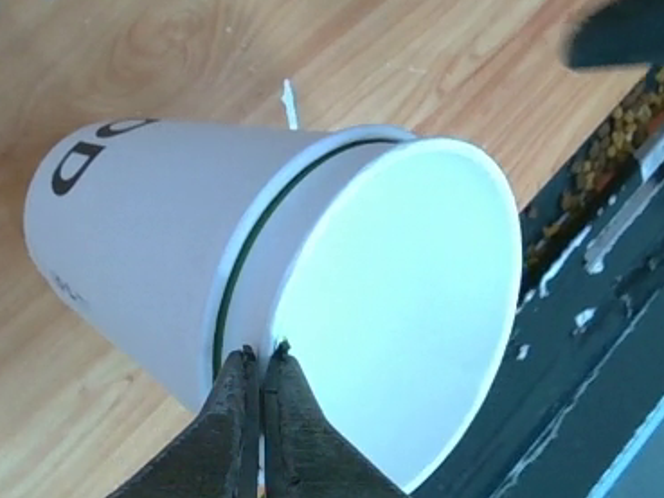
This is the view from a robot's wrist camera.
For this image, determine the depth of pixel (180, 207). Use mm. 171 mm.
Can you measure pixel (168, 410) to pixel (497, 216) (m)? 0.170 m.
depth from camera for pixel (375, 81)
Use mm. 330 mm.
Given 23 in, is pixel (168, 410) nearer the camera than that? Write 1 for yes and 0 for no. 1
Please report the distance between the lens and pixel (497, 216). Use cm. 18.3 cm.
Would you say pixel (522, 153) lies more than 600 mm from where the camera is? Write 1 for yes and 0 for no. 0
